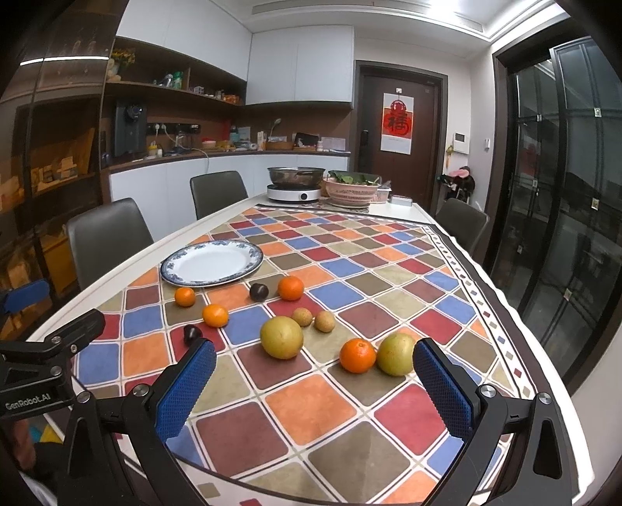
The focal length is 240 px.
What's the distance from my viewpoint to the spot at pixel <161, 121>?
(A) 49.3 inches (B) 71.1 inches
(A) 49.3 inches
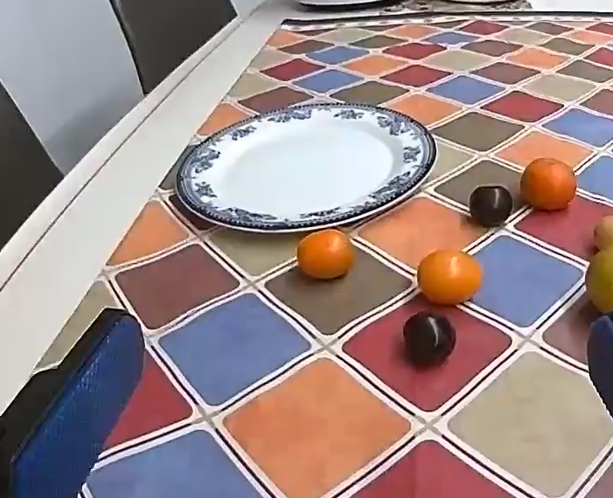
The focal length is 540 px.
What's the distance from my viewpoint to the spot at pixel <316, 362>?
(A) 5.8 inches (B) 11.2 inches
(B) 11.2 inches
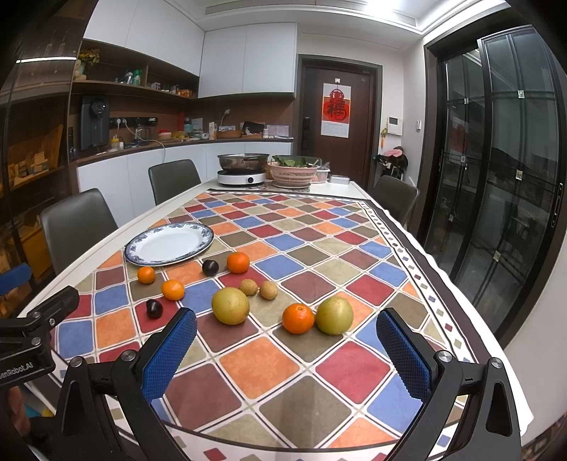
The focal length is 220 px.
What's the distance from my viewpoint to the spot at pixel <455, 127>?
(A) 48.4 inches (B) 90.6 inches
(A) 48.4 inches
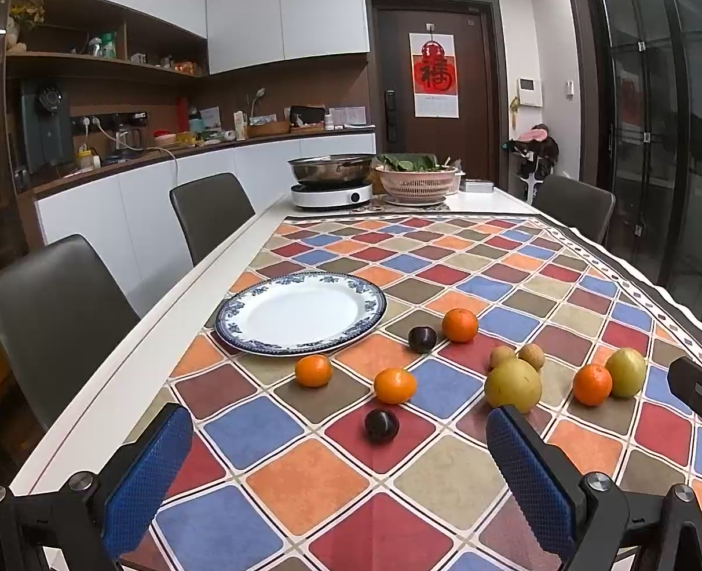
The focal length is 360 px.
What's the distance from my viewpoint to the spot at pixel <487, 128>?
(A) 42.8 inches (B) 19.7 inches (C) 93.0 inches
(C) 93.0 inches
